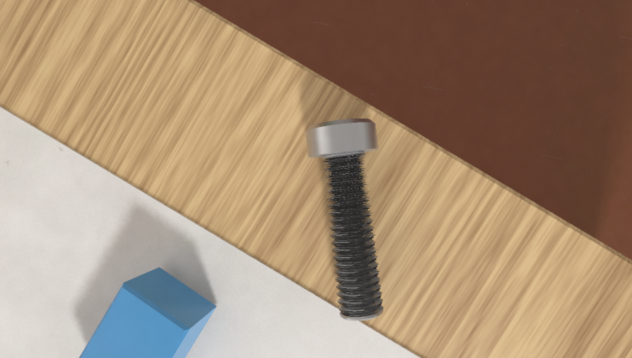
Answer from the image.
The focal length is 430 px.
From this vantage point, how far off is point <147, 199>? roughly 218 millimeters
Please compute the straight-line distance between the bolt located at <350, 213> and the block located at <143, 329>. roughly 99 millimeters
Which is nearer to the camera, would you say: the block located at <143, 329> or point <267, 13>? the block located at <143, 329>
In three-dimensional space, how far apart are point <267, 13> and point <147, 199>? roughly 911 millimeters
